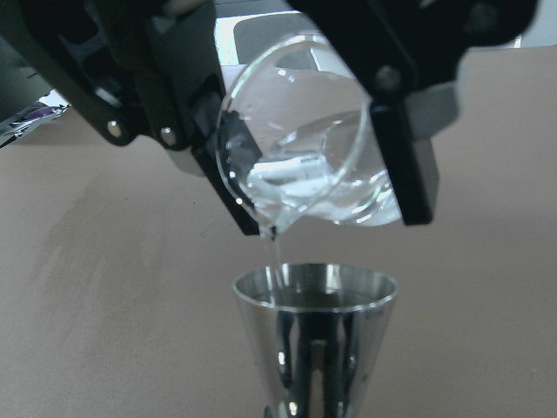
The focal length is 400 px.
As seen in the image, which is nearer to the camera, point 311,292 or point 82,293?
point 311,292

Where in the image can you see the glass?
(297, 130)

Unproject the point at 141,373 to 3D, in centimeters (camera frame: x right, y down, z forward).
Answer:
(-9.7, 11.4, 28.4)

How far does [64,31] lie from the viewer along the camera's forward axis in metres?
0.10

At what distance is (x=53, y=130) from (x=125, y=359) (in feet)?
2.16

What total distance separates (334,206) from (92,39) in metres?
0.08

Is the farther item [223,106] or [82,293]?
[82,293]

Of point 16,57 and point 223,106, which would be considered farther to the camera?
point 16,57

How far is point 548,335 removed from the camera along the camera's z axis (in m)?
0.28

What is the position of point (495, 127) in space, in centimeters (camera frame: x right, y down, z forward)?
(32.0, -12.4, 59.8)

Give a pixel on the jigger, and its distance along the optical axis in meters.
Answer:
(315,339), 0.103 meters

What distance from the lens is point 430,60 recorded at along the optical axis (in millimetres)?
75

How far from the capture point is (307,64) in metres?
0.14

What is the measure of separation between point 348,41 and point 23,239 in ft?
1.59

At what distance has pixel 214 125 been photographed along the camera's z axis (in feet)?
0.40

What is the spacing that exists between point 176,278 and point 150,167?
27.1 centimetres

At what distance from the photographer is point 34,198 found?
0.54 metres

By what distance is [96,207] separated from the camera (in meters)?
0.50

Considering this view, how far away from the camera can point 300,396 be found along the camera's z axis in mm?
112
